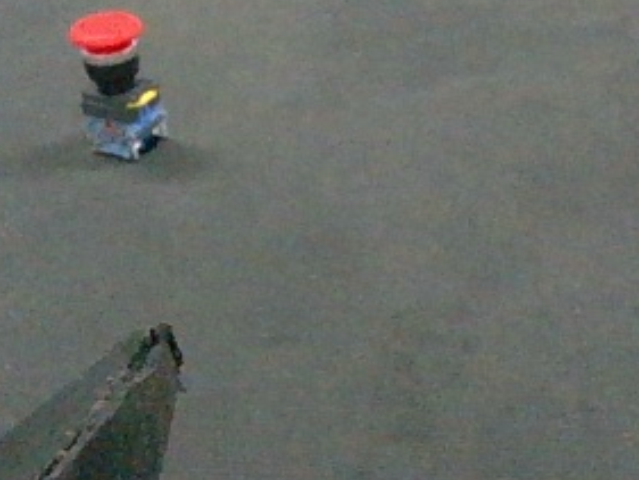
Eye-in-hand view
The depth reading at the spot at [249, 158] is 21.4 in.
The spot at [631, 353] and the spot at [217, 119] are 12.0 in apart.
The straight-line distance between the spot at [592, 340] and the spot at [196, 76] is 13.8 in.
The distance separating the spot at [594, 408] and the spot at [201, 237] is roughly 8.6 in.
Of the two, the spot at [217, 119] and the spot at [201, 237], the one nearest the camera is the spot at [201, 237].
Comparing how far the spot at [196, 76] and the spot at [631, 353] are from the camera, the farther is the spot at [196, 76].
